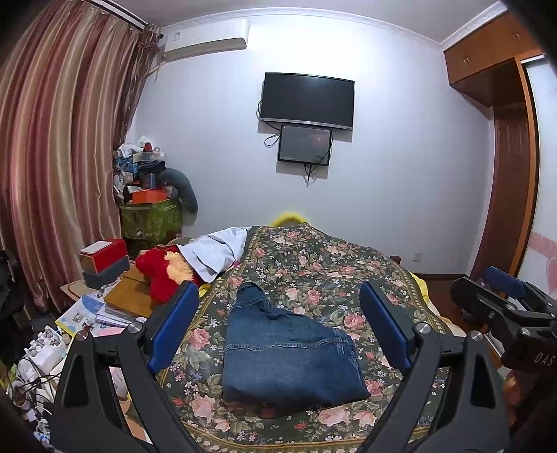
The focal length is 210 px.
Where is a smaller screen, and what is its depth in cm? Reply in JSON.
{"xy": [305, 144], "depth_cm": 158.1}
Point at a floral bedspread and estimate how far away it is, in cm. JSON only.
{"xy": [334, 275], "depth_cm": 73.8}
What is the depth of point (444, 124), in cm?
144.9
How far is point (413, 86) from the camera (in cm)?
139.7
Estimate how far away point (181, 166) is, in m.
1.785
